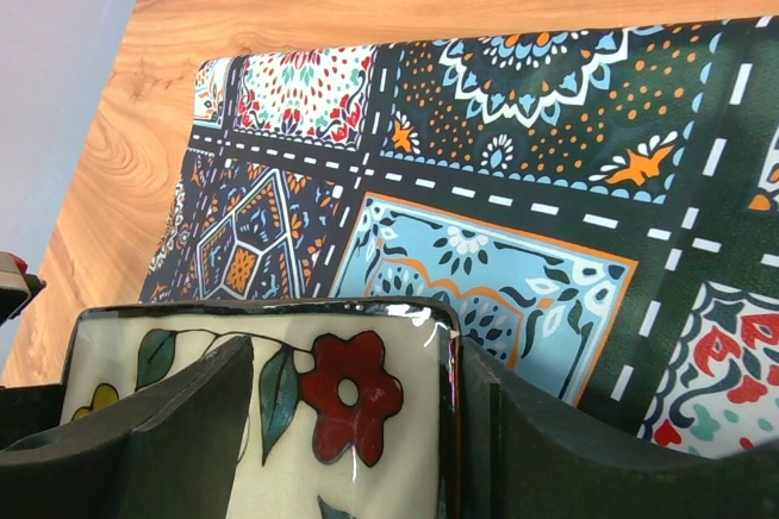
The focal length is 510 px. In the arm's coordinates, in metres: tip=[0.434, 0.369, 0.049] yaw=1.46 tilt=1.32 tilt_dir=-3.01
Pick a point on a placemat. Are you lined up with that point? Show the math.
Placemat: pixel (602, 183)
Spot straight below the gripper: (351, 350)
Error right in the image ~ 0.069 m
Error up in the image ~ 0.037 m
Image right, in the arm's axes = (cos(yaw), sin(yaw)) = (cos(1.46), sin(1.46)) = (0.111, 0.994)
Image up, in the arm's axes = (-sin(yaw), cos(yaw)) = (-0.994, 0.111)
Move = error right * image right + error up * image up = 0.069 * (0.111, 0.994) + 0.037 * (-0.994, 0.111) = (-0.029, 0.073) m
New position = tip + move = (0.434, 0.369) + (-0.029, 0.073) = (0.405, 0.442) m
Length of the move = sqrt((-0.029)**2 + 0.073**2) = 0.079 m
Lined up (within 0.02 m)? 0.079 >= 0.02, so no
